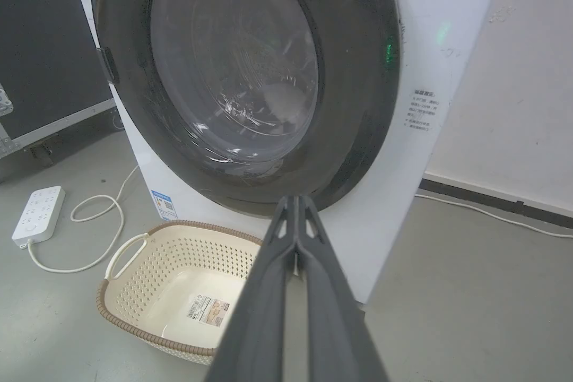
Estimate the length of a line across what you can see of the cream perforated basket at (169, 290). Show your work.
True size: about 25.3 cm
Endpoints: (147, 342), (198, 222)
Size in pixels = sqrt((198 - 147)^2 + (342 - 222)^2) = 130 px
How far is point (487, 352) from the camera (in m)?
0.526
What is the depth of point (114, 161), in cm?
107.1
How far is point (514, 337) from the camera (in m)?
0.547
